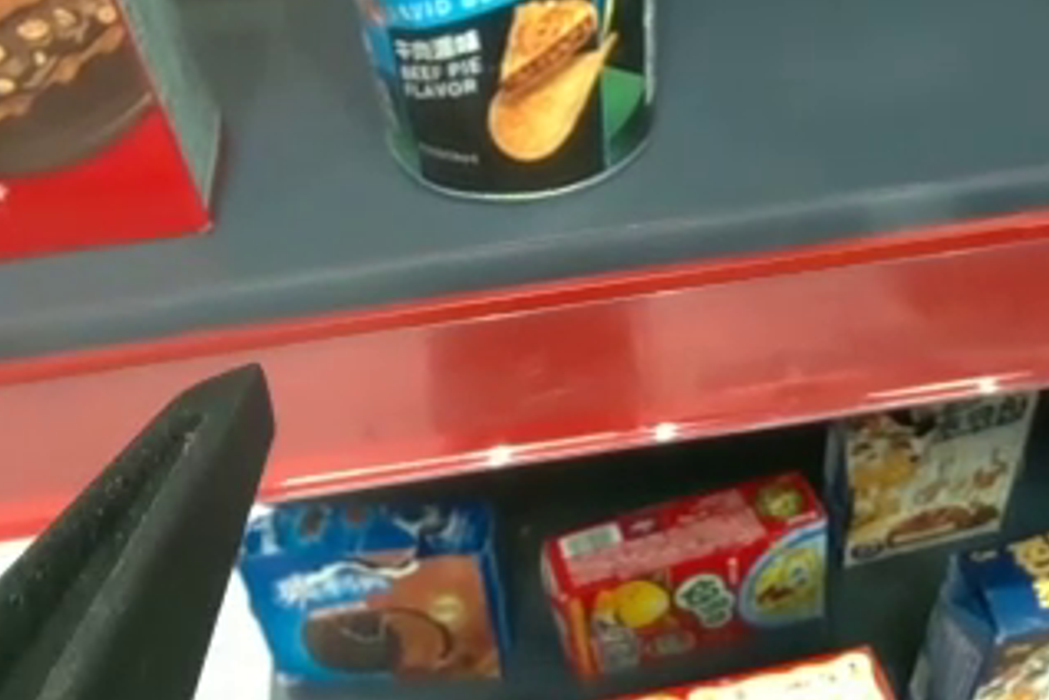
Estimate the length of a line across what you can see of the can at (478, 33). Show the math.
Actual size: about 6.1 cm
Endpoints: (364, 33), (651, 33)
Size in the image = 651 - 364 = 287 px
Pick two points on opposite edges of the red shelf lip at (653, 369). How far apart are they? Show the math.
Actual size: about 3.9 cm
Endpoints: (639, 272), (664, 439)
Size in the image = sqrt((664 - 639)^2 + (439 - 272)^2) = 169 px
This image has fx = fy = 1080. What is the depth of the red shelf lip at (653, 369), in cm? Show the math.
Depth = focal length * actual size / size in the image = 1080 * 3.9 / 169 = 24.9 cm
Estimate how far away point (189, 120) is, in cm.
24.4
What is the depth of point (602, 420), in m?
0.247
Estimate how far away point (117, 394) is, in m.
0.233
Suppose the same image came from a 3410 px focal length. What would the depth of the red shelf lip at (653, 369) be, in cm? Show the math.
Depth = focal length * actual size / size in the image = 3410 * 3.9 / 169 = 78.7 cm
